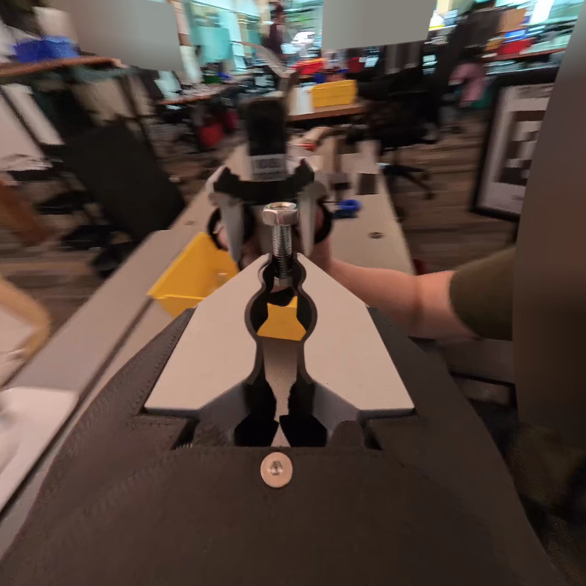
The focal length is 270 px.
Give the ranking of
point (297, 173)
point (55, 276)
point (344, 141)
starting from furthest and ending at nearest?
point (55, 276), point (344, 141), point (297, 173)

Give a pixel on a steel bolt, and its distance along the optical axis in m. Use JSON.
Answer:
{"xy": [281, 244], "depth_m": 0.133}

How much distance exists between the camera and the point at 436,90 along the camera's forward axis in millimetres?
1798

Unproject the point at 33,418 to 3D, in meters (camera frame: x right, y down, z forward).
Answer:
(-0.418, 0.200, 0.438)

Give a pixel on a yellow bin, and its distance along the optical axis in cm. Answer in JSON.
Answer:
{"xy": [189, 279], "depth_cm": 58.2}

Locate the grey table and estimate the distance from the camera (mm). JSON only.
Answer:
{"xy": [364, 237], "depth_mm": 718}

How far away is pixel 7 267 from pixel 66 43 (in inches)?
70.83

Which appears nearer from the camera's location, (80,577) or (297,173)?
(80,577)

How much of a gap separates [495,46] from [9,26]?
687.6cm

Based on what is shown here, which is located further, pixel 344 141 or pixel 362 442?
pixel 344 141

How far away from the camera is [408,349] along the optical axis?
3.20 inches

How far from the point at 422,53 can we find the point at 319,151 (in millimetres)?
891

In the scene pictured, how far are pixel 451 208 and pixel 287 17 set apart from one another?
525.6 centimetres

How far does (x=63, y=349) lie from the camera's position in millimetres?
542

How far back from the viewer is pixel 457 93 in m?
3.724

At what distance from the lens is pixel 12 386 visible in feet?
1.604

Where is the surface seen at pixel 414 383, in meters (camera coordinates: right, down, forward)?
(0.031, 0.023, 0.072)

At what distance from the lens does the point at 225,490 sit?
49 millimetres

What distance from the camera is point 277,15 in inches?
184.77

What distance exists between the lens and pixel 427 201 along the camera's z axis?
2208 mm
